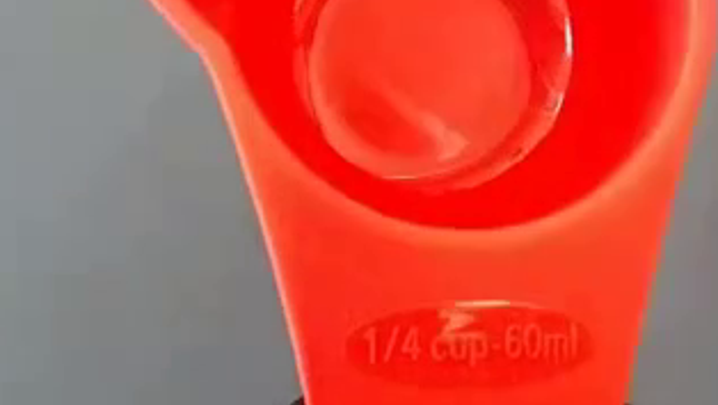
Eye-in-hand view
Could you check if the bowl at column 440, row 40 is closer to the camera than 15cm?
yes
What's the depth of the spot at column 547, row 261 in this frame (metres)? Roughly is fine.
I'd estimate 0.07m.
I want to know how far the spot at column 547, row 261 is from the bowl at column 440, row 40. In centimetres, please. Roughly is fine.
That's roughly 3cm.
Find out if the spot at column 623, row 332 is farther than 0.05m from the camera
yes
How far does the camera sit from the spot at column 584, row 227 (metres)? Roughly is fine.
0.07m, roughly.
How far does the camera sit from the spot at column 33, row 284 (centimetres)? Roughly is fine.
About 18cm from the camera.
